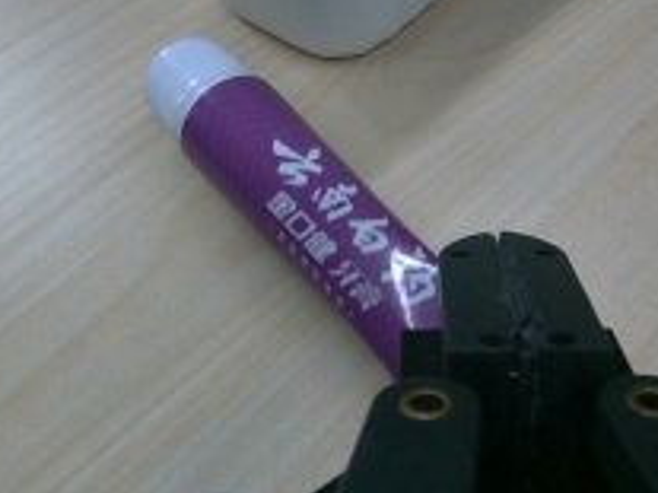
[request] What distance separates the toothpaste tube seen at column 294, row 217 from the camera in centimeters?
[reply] 16.1cm
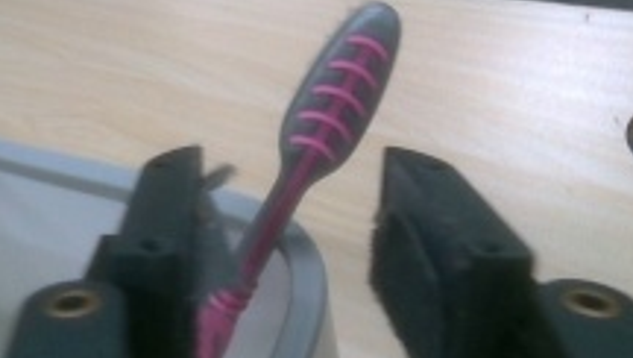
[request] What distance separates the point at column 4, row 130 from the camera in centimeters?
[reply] 33.5cm
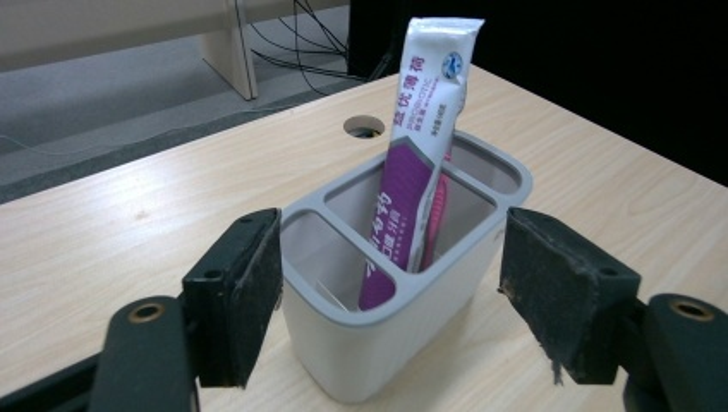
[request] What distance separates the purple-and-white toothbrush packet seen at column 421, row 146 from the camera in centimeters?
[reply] 19.7cm
